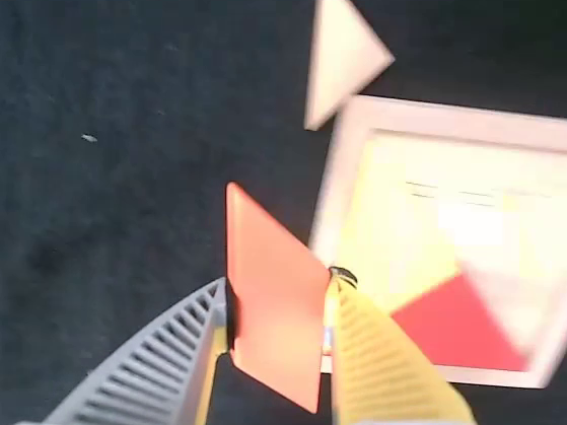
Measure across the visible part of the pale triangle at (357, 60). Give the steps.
Physical size ≈ 2.7 cm
Edge pixels: (311, 56), (390, 63)
Apparent size = sqrt((390 - 311)^2 + (63 - 56)^2) = 79 px
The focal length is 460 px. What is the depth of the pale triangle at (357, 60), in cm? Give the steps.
Depth = focal length * physical size / apparent size = 460 * 2.7 / 79 = 15.7 cm
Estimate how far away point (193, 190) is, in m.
0.172
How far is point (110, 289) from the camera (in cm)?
19.1
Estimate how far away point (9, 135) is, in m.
0.164
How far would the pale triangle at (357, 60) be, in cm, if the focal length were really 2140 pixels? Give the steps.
Depth = focal length * physical size / apparent size = 2140 * 2.7 / 79 = 73.1 cm
